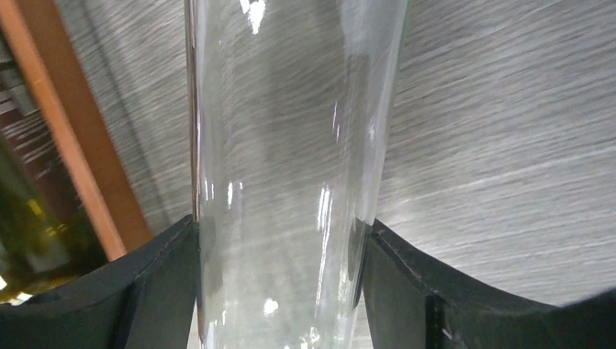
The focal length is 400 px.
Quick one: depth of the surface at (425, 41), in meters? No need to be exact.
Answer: 0.15
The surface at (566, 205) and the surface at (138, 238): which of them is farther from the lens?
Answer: surface at (138, 238)
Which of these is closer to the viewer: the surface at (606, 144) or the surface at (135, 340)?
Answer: surface at (135, 340)
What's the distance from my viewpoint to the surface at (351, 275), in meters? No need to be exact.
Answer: 0.15
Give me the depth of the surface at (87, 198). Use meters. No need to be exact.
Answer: 0.18
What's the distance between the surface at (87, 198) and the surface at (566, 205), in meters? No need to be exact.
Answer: 0.20
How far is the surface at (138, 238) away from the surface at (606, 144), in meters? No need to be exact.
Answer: 0.20
